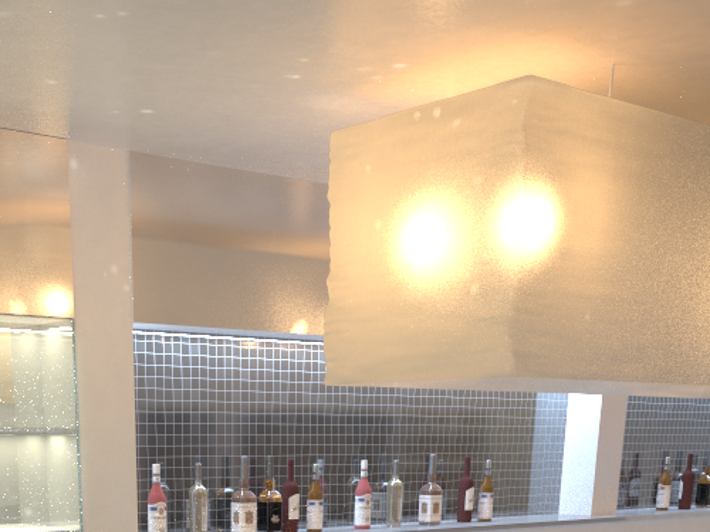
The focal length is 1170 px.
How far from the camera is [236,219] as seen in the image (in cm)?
297

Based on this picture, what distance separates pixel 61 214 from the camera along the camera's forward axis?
2.65 m

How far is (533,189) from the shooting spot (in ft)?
6.79

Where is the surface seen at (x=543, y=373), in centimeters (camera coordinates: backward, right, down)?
(-208, 31, 17)

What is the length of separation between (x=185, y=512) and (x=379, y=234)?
3.31ft

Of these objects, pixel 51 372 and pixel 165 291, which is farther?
pixel 165 291

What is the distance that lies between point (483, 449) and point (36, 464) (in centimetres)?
159

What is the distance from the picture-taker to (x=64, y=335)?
2618 mm

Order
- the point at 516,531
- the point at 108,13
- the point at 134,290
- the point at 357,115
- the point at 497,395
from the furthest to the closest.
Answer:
the point at 497,395 → the point at 516,531 → the point at 134,290 → the point at 357,115 → the point at 108,13

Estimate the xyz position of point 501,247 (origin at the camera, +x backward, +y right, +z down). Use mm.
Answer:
(-2063, 228, -20)

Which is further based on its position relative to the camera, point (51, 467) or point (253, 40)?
point (51, 467)

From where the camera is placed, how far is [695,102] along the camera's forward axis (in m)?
2.52

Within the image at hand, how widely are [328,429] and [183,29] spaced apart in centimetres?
145

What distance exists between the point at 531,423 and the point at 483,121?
1892mm

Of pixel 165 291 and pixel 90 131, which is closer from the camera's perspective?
pixel 90 131

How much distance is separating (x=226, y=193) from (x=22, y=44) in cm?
91

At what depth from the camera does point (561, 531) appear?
3.62 meters

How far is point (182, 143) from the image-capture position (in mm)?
2742

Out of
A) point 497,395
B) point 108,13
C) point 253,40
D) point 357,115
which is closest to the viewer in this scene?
point 108,13

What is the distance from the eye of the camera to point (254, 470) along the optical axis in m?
3.10

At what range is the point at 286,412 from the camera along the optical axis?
3.19 m

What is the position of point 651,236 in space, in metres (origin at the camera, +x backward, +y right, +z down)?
(-2.28, 0.50, -0.03)

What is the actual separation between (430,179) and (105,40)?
0.55 metres
